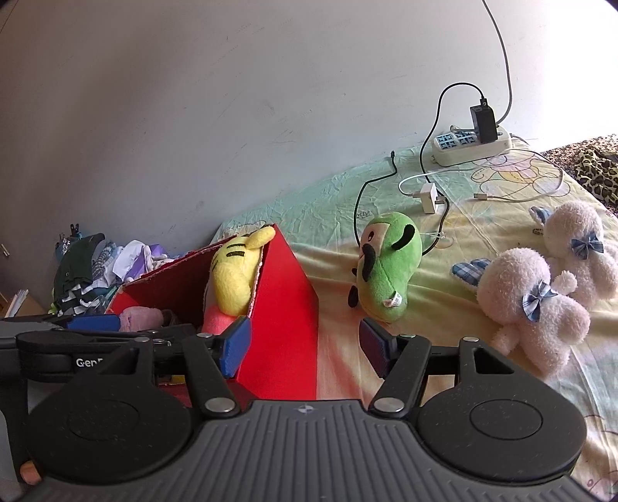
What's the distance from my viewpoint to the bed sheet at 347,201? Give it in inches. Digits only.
22.4
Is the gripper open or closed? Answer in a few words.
It is open.
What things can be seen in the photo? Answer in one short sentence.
There is a red box with plush toys in it, a green plush, two fluffy plush toys with bows, a power strip, a white charger and some cables.
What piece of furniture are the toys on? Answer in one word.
Bed
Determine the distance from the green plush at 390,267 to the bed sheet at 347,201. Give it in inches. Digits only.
11.8
